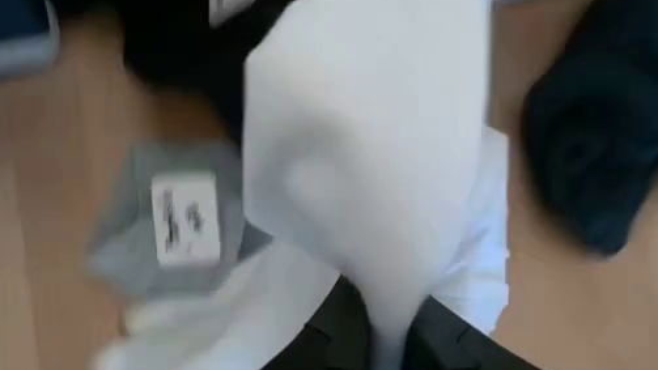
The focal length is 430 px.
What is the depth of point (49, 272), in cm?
27.7
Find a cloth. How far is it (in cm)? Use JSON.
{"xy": [627, 113], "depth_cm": 29.7}
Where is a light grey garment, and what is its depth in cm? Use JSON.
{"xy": [123, 263], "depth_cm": 28.0}
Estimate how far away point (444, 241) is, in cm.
9.5
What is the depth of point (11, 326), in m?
0.266
